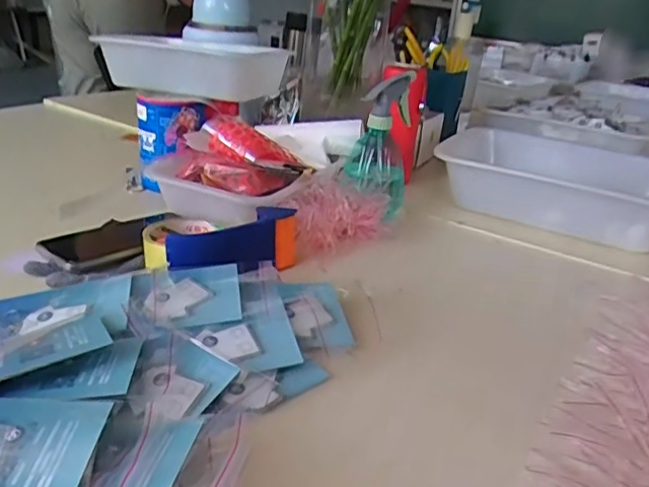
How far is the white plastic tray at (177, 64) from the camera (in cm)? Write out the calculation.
Opposite edges: (89, 39), (288, 59)
Real span ≈ 27.9 cm
Span in the image = √((288 − 89)² + (59 − 39)²) = 200 px
Focal length ≈ 580 px
Distance = focal length × real span / span in the image = 580 × 27.9 / 200 = 80.9 cm
